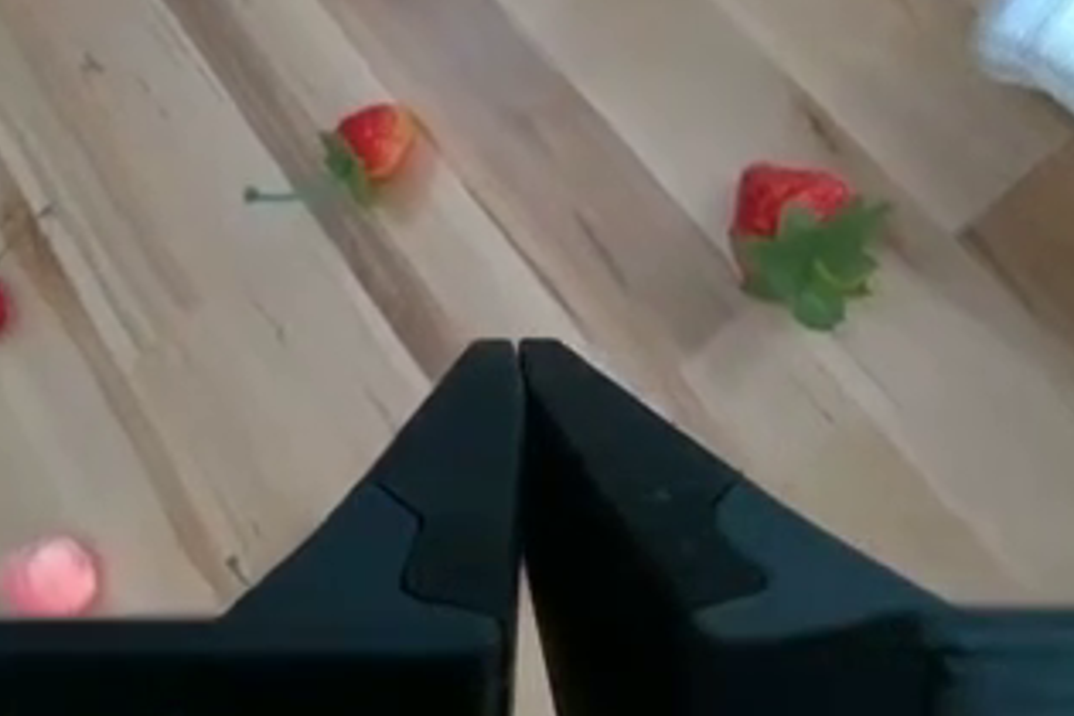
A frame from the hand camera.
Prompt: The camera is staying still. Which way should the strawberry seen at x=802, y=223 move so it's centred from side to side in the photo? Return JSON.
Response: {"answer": "left"}

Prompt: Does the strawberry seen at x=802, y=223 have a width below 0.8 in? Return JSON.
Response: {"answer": false}

